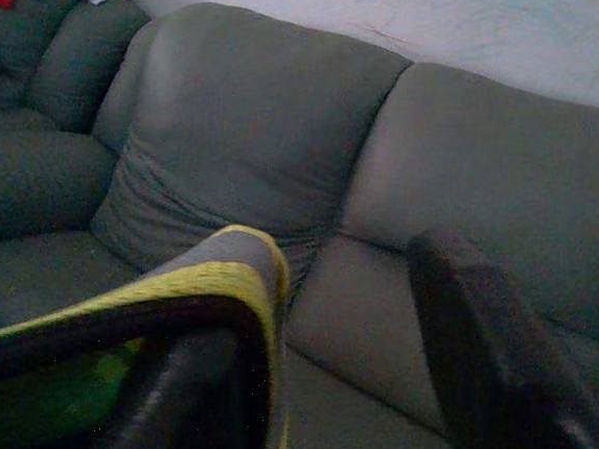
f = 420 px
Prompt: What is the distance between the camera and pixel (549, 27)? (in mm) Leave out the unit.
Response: 720

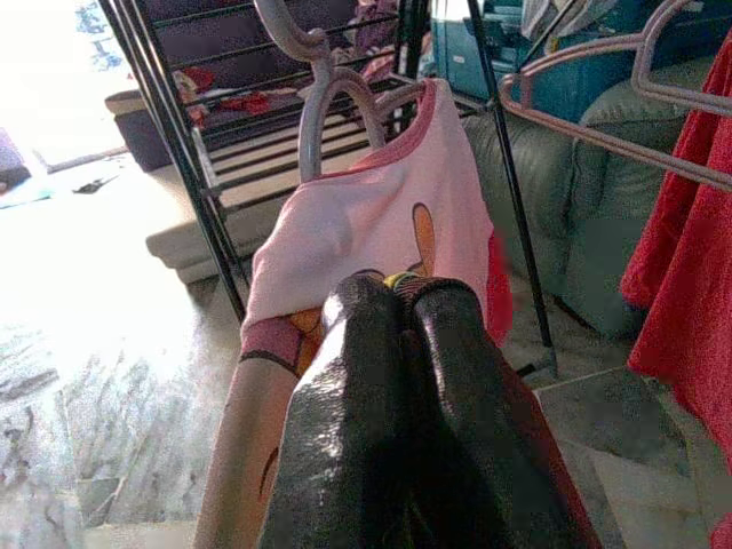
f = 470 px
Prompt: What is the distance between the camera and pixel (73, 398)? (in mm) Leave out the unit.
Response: 1083

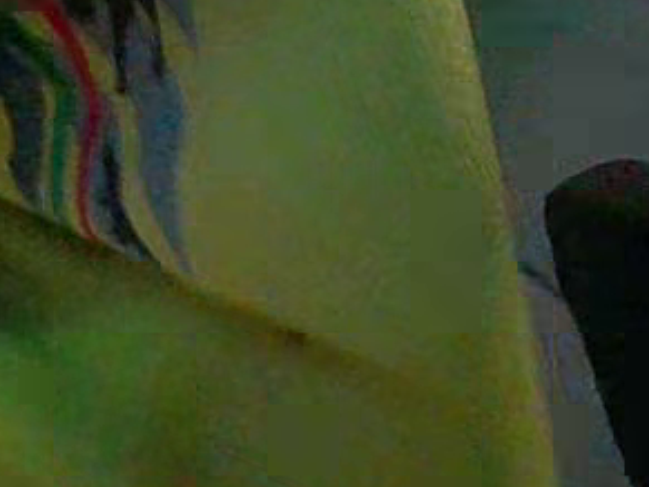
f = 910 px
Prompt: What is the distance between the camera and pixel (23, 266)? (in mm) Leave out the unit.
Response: 130

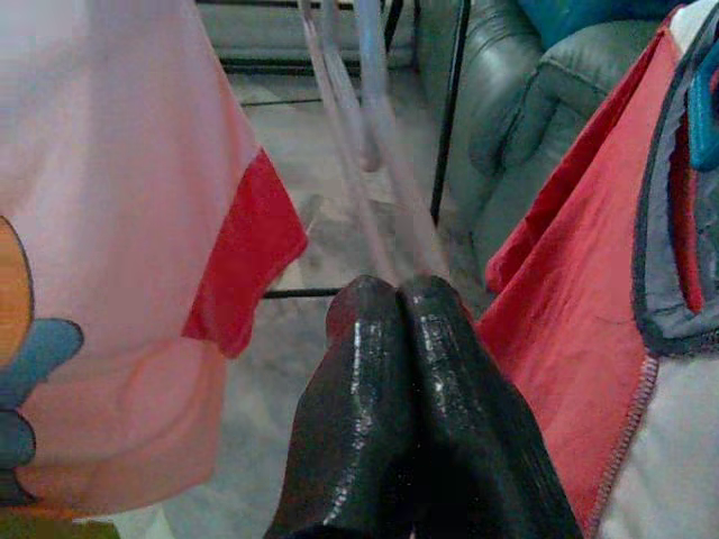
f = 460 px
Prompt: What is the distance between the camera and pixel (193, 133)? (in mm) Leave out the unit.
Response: 264

